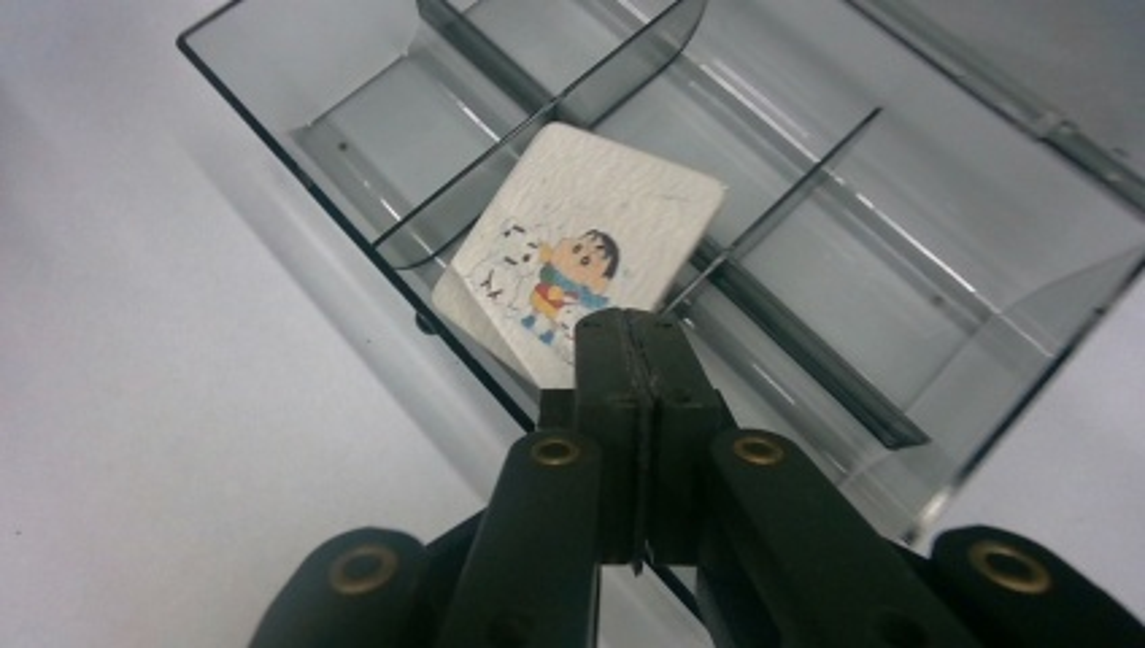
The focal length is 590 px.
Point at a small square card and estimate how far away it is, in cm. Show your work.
Position in the image: (595, 222)
Edges: (502, 361), (642, 152)
Size in pixels = √((642 - 502)² + (361 - 152)²) = 252 px
True size ≈ 5.7 cm
Depth = focal length · true size / size in pixels = 590 · 5.7 / 252 = 13.3 cm
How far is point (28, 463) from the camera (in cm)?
15.3
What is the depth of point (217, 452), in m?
0.153
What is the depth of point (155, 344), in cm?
16.1
